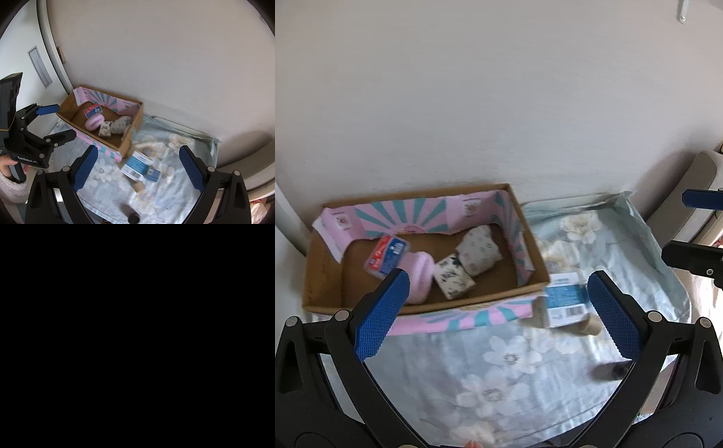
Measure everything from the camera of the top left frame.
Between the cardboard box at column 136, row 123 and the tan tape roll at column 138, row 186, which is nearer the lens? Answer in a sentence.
The tan tape roll is the nearer one.
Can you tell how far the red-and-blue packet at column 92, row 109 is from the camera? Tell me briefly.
Close to 16.1 in.
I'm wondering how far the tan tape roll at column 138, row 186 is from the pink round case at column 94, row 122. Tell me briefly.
Roughly 10.8 in in a straight line.
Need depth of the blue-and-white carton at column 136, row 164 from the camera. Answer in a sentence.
The depth is 11.8 in.
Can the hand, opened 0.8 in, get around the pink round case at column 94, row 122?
no
